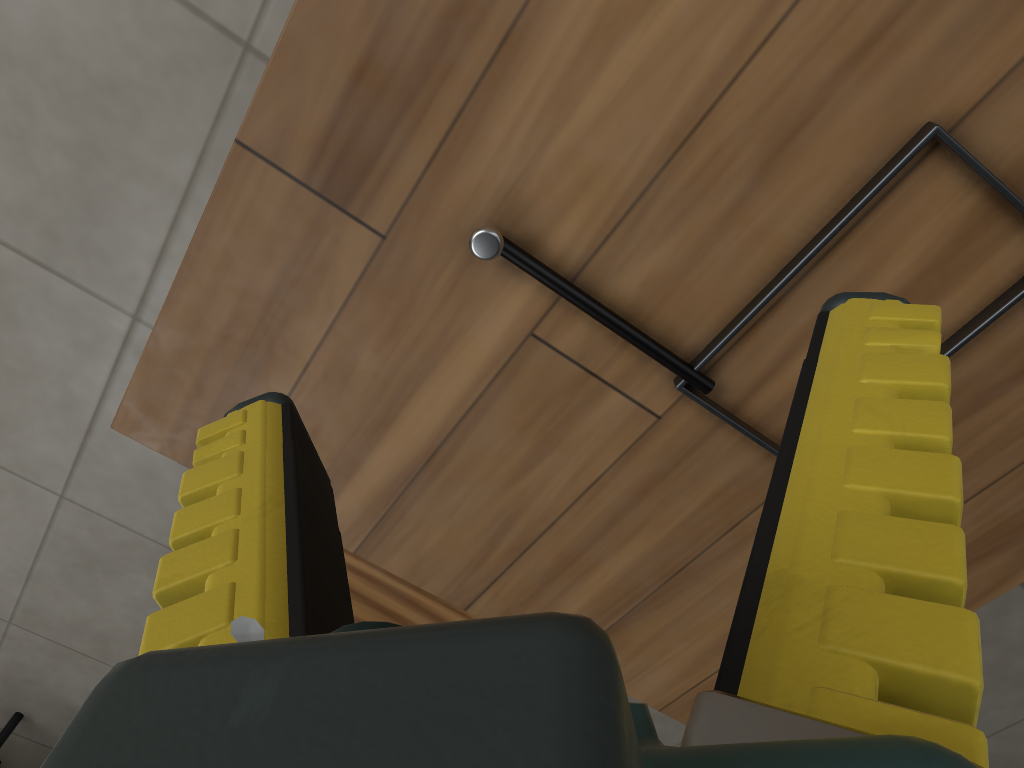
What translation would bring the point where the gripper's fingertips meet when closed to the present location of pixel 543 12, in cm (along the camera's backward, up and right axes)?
(-22.9, 21.1, 1.0)

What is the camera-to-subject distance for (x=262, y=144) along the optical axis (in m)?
0.421

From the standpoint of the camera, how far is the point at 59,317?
136.7 cm

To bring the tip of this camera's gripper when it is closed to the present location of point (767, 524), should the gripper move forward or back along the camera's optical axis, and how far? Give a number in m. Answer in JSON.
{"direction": "back", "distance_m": 0.060}

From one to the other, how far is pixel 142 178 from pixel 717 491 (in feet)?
3.803

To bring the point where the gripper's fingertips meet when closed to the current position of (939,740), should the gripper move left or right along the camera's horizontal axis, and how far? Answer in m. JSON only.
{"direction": "right", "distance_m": 0.027}

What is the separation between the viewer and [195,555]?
10.0 cm

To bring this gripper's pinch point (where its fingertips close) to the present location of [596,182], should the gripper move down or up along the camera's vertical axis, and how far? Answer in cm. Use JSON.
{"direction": "up", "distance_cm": 13.0}

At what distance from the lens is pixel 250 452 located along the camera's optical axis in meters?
0.124

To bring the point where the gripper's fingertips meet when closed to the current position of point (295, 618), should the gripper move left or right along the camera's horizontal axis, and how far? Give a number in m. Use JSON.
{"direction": "left", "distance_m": 0.036}

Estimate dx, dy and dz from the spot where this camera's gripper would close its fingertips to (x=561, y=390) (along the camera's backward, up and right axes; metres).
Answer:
(-0.356, -0.001, 0.029)

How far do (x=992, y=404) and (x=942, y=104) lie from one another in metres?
0.222

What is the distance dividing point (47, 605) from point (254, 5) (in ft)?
5.614

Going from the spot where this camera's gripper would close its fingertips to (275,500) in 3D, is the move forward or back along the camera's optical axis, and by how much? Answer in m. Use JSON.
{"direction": "back", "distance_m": 0.032}

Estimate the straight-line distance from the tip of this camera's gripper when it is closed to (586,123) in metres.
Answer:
0.305

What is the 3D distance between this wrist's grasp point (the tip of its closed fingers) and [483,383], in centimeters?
35.9

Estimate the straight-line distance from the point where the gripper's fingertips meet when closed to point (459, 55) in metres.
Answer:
0.314

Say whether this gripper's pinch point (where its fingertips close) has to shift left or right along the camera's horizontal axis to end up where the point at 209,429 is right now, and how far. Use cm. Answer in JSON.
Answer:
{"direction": "left", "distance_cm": 6.9}

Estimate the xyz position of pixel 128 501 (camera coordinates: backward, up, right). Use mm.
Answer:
(-1624, -287, -936)

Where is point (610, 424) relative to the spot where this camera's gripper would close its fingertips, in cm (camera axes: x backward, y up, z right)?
(-36.8, -2.7, 6.8)
